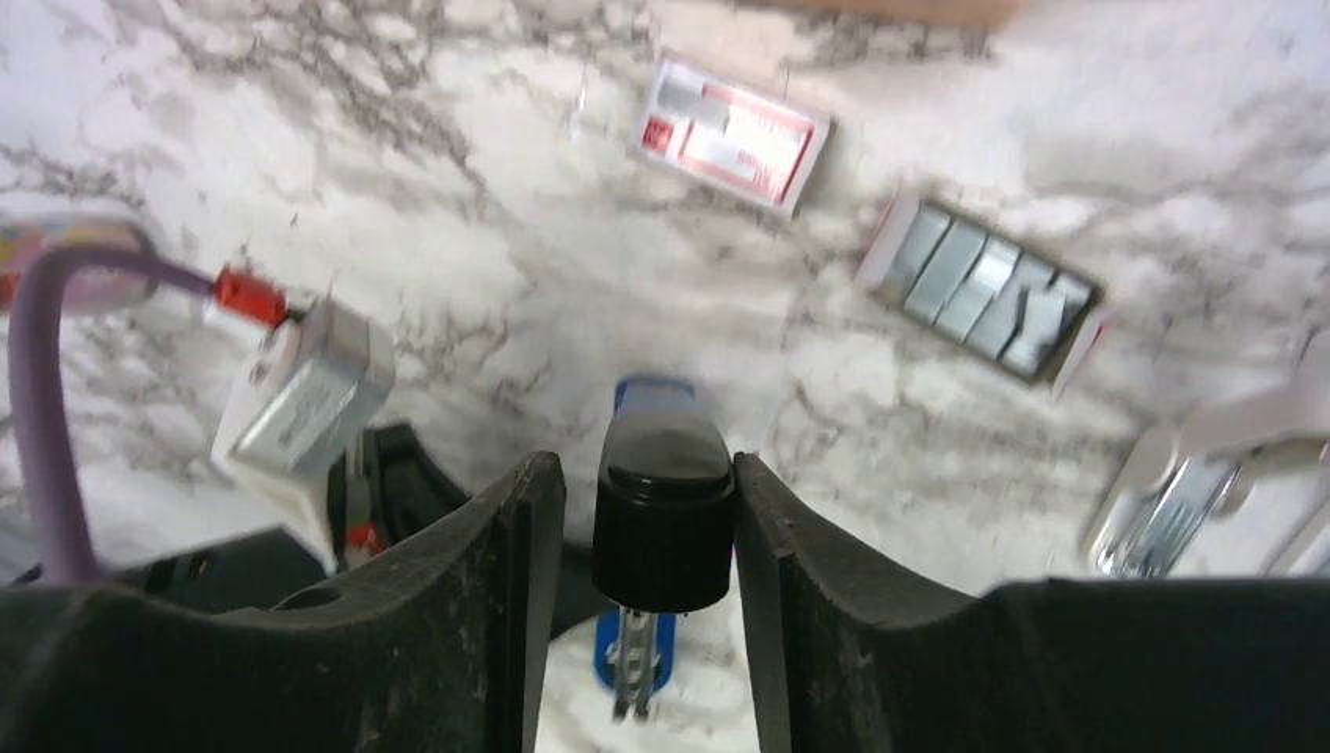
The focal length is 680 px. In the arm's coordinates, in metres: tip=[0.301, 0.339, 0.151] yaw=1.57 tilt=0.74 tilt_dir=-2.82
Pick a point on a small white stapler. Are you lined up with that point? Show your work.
Small white stapler: pixel (1253, 438)
Going straight down, the gripper lands at: (645, 466)
Gap right in the image ≈ 0.165 m
Gap up in the image ≈ -0.013 m (measured parallel to the ground, though from here the point appears above the landing spot)
Image right, in the arm's axes = (cos(yaw), sin(yaw)) = (cos(1.57), sin(1.57)) = (0.001, 1.000)
Image up, in the arm's axes = (-sin(yaw), cos(yaw)) = (-1.000, 0.001)
Move = gap right × image right + gap up × image up = 0.165 × (0.001, 1.000) + (-0.013) × (-1.000, 0.001) = (0.013, 0.165) m
New position = tip + move = (0.301, 0.339) + (0.013, 0.165) = (0.314, 0.504) m
Distance to move = √(0.013² + 0.165²) = 0.166 m
Lined up (within 0.02 m)? 0.166 ≥ 0.02, so no
